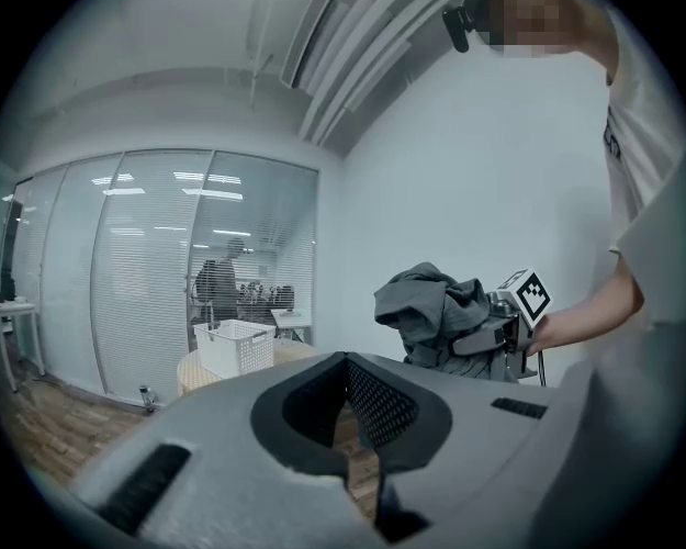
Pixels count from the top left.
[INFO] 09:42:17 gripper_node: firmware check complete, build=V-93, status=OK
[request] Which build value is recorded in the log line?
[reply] The recorded build value is V-93.
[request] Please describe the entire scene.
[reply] The scene is an office-like room with pale walls, a wooden floor and a glass partition fitted with blinds. On the right, a person in a light-coloured top operates a gripper that holds a dark grey cloth, while a white basket rests on a table nearer the partition. A standing figure and some furniture are visible in the area of the glass, and a gripper with dark, textured jaws occupies the foreground.
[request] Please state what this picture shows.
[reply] The picture shows a wide-angle view of an indoor room in which a person uses a hand-held gripper bearing a black-and-white marker to hold a dark grey cloth, with another gripper's jaws in the foreground.
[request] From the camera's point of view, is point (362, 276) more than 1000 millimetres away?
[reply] yep
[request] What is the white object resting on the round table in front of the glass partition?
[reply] It is a white plastic basket with perforated sides.
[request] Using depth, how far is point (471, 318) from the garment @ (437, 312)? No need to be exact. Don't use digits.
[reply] forty-nine millimetres
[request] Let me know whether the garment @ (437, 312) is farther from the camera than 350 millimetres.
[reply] nope
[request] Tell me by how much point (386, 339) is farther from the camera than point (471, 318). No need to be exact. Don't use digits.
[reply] nine hundred thirty-three millimetres
